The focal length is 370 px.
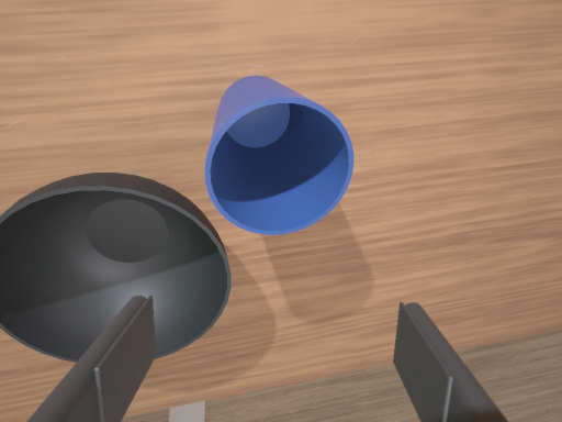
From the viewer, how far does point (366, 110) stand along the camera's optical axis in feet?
1.016

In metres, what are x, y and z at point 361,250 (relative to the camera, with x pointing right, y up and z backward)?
(0.085, -0.041, -0.393)

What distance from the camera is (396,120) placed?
1.050ft

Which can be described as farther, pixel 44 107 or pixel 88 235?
pixel 88 235

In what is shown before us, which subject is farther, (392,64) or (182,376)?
(182,376)

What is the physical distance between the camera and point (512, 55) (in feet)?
1.014

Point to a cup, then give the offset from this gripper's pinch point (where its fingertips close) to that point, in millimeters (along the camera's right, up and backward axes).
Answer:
[276,158], offset (-2, 76, -174)

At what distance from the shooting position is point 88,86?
0.852 ft

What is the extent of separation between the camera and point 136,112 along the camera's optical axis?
0.903 feet

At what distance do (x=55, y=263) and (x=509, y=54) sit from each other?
0.413 metres

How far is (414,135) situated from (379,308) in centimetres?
21.8

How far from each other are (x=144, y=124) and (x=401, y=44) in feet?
0.674

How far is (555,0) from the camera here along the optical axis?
0.957 feet

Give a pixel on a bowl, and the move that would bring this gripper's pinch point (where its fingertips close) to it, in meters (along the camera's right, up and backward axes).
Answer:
(108, 263), offset (-0.153, -0.011, -0.220)

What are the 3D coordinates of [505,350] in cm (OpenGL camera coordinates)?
(142.8, -88.3, -236.9)

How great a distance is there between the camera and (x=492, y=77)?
31.6 centimetres

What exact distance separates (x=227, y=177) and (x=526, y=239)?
1.237ft

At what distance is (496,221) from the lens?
40.9cm

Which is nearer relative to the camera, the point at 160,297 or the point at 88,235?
the point at 88,235
